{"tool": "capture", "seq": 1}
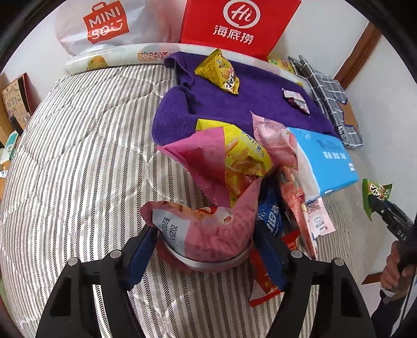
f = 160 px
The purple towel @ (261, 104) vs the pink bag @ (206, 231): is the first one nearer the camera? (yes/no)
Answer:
no
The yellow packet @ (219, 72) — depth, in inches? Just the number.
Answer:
9
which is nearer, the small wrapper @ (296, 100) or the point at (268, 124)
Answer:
point at (268, 124)
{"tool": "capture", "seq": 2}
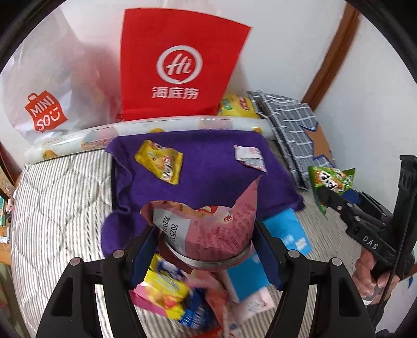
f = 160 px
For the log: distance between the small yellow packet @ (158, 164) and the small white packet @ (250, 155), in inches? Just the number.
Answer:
8
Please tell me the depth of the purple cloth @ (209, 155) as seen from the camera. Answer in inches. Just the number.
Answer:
13
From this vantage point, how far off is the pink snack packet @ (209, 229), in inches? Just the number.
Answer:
4
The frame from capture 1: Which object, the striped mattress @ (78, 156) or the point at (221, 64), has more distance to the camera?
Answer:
point at (221, 64)
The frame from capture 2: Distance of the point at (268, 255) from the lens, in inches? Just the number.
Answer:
3
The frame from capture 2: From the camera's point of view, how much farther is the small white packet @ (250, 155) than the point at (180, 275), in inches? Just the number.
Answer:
7
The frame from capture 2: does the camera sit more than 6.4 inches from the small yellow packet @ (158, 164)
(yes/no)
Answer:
yes
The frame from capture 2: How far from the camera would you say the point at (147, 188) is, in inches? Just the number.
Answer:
10
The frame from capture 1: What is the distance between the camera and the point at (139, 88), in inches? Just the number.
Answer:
8
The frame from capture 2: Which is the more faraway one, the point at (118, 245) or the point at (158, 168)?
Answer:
point at (158, 168)
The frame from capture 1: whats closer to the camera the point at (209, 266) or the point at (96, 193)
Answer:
point at (209, 266)
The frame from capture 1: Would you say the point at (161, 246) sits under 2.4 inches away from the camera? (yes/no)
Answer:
no
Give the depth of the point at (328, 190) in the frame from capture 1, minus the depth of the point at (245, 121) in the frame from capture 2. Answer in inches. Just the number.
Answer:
-9
